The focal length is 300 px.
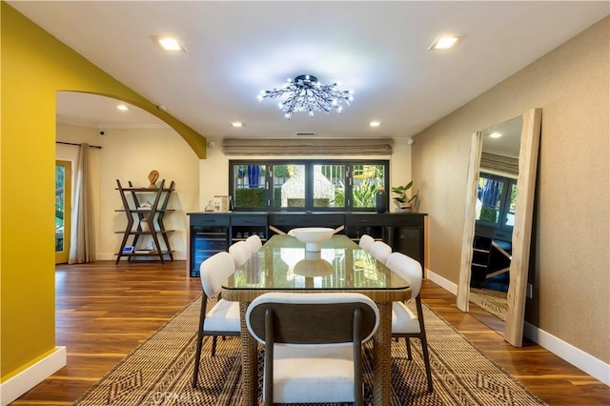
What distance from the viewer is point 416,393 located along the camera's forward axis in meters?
1.76

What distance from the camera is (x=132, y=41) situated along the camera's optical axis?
212cm

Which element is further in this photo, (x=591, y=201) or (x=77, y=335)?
(x=77, y=335)

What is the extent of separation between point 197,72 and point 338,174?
3.22 meters

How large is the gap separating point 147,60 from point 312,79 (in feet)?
4.44

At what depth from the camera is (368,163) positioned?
5.38 m

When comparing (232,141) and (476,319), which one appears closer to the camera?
(476,319)

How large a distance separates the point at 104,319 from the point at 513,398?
130 inches

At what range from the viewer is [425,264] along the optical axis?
4.69 metres

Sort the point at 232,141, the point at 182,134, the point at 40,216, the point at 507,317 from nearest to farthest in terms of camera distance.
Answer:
the point at 40,216, the point at 507,317, the point at 182,134, the point at 232,141

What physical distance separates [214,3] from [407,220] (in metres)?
3.92

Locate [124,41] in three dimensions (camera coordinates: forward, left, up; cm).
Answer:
(212, 127, 113)

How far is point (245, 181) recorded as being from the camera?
536cm

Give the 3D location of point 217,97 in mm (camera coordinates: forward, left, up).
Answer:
(3281, 949, 1146)

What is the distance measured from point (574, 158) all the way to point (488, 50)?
98 centimetres

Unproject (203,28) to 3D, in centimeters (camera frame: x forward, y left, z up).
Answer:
(195, 66, 113)

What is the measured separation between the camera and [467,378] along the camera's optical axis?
6.29ft

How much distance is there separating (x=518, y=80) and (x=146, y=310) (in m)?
4.18

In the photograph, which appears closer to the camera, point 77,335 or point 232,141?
point 77,335

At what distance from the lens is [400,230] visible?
15.6 ft

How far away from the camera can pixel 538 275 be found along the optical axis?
2.39 metres

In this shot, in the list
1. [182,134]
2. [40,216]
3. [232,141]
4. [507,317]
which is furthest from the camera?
[232,141]

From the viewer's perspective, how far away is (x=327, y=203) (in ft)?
17.7
